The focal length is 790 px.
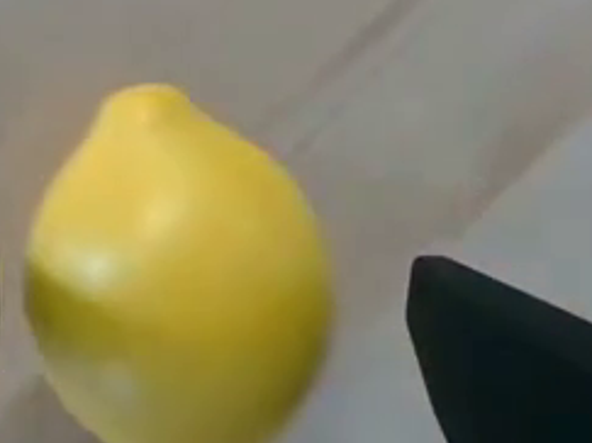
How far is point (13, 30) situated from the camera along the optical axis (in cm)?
11.5

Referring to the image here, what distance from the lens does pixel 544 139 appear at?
0.549ft

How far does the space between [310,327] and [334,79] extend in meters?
0.052

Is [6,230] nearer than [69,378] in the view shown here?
No

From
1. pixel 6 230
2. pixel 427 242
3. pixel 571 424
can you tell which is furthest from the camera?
pixel 427 242

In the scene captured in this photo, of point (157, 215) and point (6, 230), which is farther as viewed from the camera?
point (6, 230)

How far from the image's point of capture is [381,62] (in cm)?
14.6

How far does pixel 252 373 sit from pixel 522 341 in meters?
0.034

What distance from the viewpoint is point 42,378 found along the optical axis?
13.3cm

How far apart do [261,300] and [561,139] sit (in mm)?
91

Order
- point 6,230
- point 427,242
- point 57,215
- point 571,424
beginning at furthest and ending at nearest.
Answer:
point 427,242
point 6,230
point 57,215
point 571,424

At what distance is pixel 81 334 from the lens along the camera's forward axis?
0.326ft

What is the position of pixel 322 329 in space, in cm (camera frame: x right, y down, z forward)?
(0.3, 1.5, 11.2)

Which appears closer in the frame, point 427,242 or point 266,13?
point 266,13

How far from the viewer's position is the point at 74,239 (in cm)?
9.9

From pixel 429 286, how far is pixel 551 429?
24 millimetres

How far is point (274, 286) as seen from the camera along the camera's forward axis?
103 millimetres

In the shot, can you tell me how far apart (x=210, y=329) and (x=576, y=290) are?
10.7cm

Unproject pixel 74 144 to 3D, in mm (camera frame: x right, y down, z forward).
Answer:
(-36, -12, 125)

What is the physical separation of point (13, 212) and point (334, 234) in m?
0.060

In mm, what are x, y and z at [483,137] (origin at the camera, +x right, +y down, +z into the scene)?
(35, -16, 161)

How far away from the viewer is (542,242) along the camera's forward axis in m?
0.174

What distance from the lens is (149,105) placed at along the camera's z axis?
104mm
